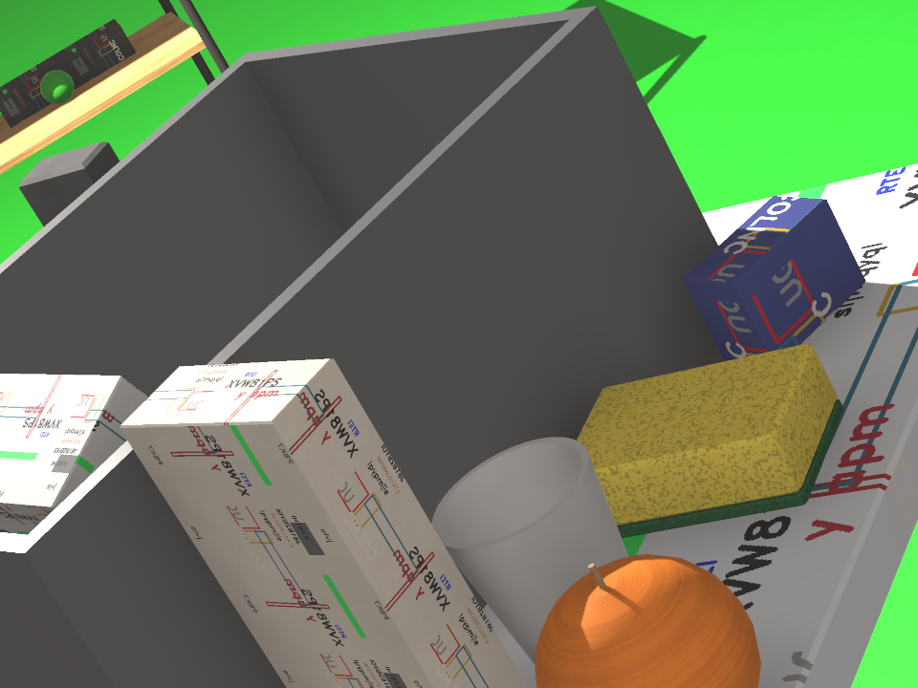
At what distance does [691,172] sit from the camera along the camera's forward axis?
3304mm

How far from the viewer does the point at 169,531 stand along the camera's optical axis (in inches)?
39.80

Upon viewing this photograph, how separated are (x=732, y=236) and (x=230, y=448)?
13.09 inches

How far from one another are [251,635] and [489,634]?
101mm

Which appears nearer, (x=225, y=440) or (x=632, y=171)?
(x=225, y=440)

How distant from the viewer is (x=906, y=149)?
3071 millimetres

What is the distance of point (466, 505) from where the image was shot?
103.3cm

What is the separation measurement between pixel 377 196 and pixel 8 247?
309.1 centimetres

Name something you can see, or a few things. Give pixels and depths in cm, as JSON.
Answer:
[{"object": "sponge", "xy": [712, 440], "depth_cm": 107.3}]

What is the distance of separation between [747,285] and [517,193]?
0.373 ft

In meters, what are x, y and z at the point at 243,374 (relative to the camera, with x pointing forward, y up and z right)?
(0.976, -0.011, -0.081)

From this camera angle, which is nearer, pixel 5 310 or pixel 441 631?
pixel 441 631

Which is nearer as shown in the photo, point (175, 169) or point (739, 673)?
point (739, 673)

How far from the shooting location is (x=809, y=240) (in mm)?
1181

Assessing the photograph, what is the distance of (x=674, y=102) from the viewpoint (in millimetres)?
3521

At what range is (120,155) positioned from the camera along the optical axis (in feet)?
14.730

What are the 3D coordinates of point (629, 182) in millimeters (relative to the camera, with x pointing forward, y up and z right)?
(1183, 73, 78)

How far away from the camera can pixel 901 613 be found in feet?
7.558
